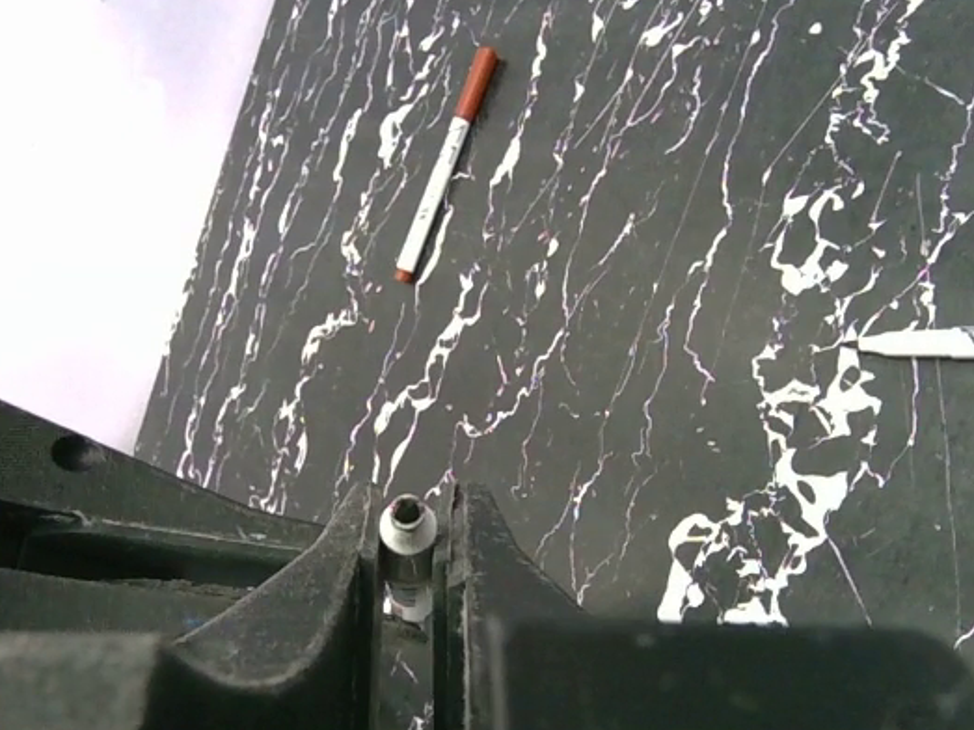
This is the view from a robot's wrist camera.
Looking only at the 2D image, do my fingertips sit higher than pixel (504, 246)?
no
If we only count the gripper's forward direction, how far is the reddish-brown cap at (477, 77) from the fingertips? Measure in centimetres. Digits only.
35.5
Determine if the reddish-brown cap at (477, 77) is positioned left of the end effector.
no
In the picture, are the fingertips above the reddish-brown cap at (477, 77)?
no
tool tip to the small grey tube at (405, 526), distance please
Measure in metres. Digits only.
0.019
